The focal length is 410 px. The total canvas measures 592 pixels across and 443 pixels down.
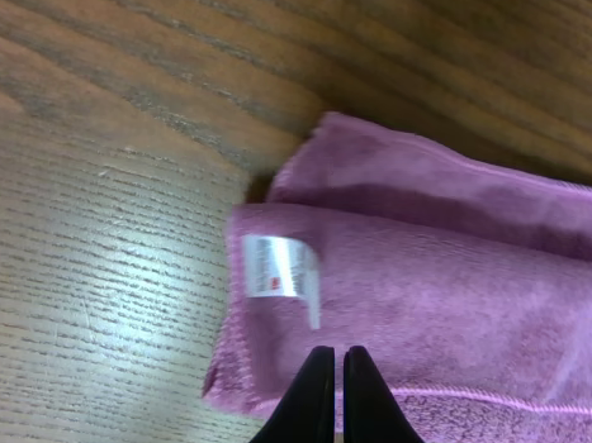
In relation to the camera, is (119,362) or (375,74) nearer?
(375,74)

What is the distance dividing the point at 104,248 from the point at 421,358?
0.13 metres

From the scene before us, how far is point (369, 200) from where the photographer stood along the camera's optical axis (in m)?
0.15

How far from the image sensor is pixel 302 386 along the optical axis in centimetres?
7.2

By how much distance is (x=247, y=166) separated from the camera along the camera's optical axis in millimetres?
153

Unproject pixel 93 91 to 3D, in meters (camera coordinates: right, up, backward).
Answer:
(-0.068, 0.044, -0.145)

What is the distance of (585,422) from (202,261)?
19.1cm

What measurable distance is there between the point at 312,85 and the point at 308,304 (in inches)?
3.18

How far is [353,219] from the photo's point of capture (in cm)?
15.2

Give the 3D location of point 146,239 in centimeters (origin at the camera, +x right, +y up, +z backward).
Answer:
(-5.5, -0.7, -15.8)

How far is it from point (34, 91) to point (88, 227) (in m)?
0.05

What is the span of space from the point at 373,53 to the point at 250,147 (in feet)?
0.18

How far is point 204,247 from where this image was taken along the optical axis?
0.525ft

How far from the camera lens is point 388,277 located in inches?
6.07

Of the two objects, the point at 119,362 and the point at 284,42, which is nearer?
the point at 284,42

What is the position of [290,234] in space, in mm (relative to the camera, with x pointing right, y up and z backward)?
(-1, -5, -148)

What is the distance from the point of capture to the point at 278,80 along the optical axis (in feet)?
0.48

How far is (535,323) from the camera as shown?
0.16 metres

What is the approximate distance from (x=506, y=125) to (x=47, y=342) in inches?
7.73

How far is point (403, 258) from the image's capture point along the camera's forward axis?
0.15 metres
